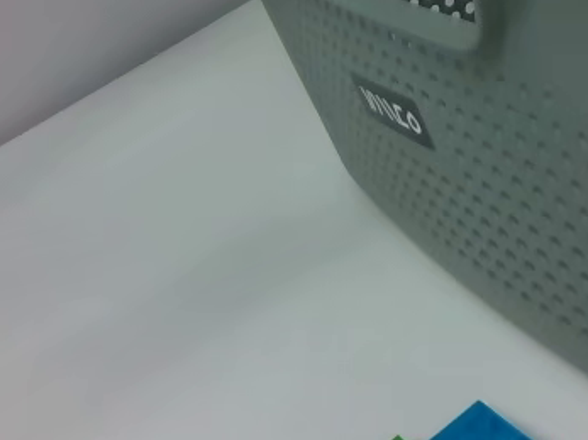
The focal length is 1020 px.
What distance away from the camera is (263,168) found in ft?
1.944

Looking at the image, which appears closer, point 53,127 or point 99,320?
point 99,320

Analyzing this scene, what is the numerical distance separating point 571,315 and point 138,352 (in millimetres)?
236

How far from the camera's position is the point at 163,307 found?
526 millimetres

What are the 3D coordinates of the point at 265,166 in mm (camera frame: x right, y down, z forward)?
(-17, -31, 593)

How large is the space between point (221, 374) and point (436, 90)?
0.197 meters

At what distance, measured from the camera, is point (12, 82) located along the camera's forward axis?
0.777 metres

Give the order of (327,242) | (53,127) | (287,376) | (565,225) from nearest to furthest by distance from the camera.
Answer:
(565,225), (287,376), (327,242), (53,127)

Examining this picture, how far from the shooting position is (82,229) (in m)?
0.625

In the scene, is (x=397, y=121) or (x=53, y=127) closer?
(x=397, y=121)

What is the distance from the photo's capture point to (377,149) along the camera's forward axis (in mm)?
431

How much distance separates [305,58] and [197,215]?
0.521 ft

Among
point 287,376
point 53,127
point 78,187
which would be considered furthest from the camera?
point 53,127

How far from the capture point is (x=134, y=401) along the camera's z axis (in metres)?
0.475

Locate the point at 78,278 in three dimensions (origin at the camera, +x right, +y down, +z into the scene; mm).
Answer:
(-120, 33, 582)

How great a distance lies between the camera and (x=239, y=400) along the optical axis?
0.446 metres

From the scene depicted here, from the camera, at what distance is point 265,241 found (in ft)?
1.747

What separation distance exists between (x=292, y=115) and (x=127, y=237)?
12.4 centimetres

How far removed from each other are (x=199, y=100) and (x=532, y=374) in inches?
14.83

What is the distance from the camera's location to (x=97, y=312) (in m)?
0.548

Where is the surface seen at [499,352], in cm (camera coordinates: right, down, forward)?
(8.1, 5.2, 40.3)

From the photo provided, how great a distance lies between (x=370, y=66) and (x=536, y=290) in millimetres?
99
